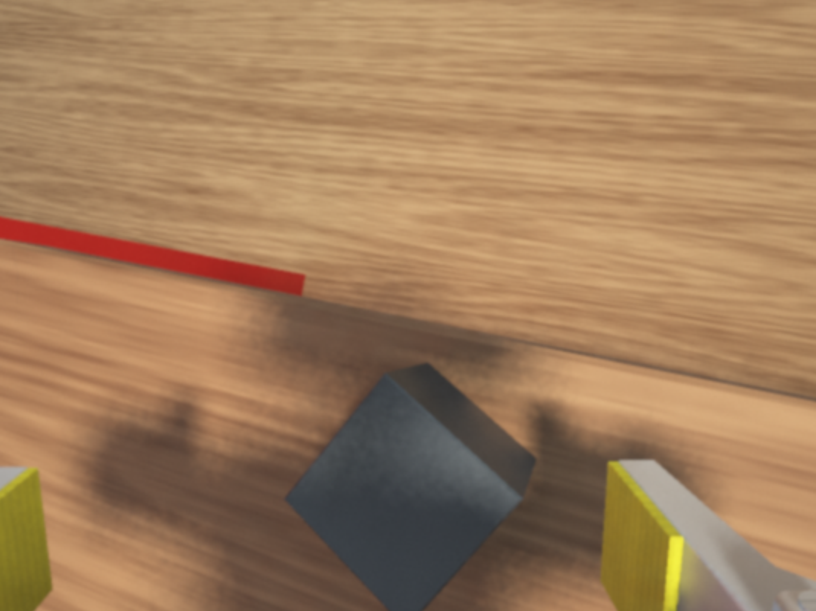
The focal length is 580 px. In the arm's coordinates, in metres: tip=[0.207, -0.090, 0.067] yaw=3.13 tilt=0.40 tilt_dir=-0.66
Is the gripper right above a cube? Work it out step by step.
Cube: pixel (412, 488)
Where the gripper would land: (391, 474)
Error right in the image: about 0.005 m
Error up in the image: about -0.002 m
Image right, in the arm's axes = (cos(yaw), sin(yaw)) = (cos(3.13), sin(3.13)) = (-1.000, 0.012)
Image up, in the arm's axes = (-sin(yaw), cos(yaw)) = (-0.012, -1.000)
Move = error right * image right + error up * image up = 0.005 * (-1.000, 0.012) + (-0.002) * (-0.012, -1.000) = (-0.005, 0.002) m
Goal = tip + move = (0.207, -0.090) + (-0.005, 0.002) = (0.202, -0.088) m
Distance to move = sqrt((-0.005)^2 + 0.002^2) = 0.005 m
Lined up (within 0.02 m)? 0.005 < 0.02, so yes
